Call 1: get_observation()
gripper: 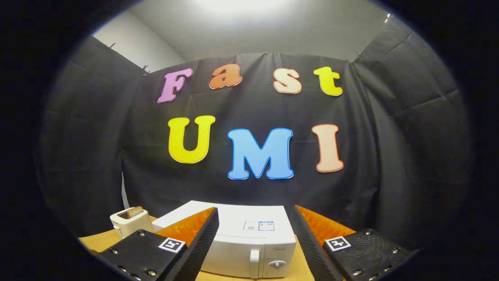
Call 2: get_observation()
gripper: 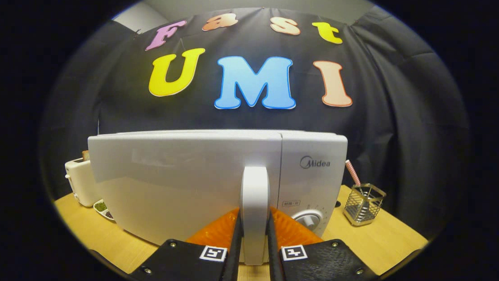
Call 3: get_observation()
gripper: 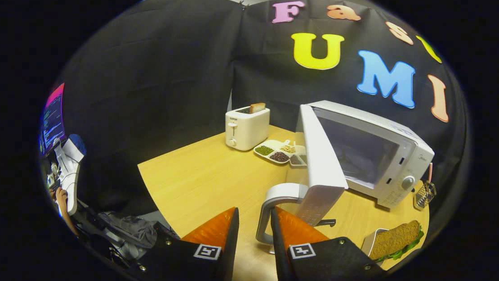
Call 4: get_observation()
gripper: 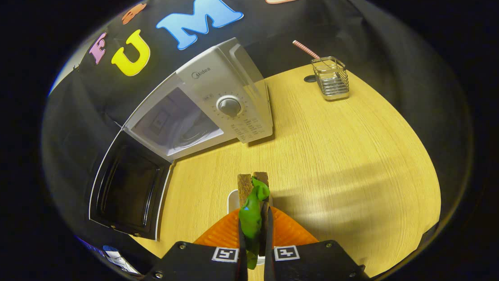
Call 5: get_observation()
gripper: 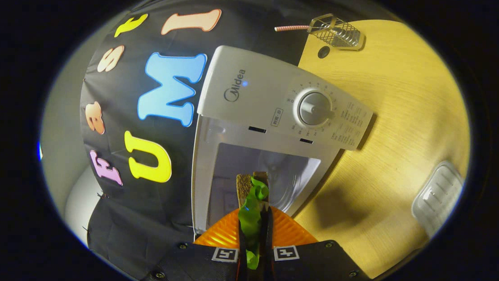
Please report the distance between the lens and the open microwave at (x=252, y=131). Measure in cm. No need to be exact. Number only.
15

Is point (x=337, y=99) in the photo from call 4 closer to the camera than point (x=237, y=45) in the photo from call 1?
yes

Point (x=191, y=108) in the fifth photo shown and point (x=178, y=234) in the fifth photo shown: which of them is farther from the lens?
point (x=178, y=234) in the fifth photo shown

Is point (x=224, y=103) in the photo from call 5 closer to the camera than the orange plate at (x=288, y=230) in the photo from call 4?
no

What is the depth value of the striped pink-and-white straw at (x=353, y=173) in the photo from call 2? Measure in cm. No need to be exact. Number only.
33

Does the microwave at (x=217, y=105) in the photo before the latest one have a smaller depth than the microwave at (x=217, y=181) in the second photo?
no

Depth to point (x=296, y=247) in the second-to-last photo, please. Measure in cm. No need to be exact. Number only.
6

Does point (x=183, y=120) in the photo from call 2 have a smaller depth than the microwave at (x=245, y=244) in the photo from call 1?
no

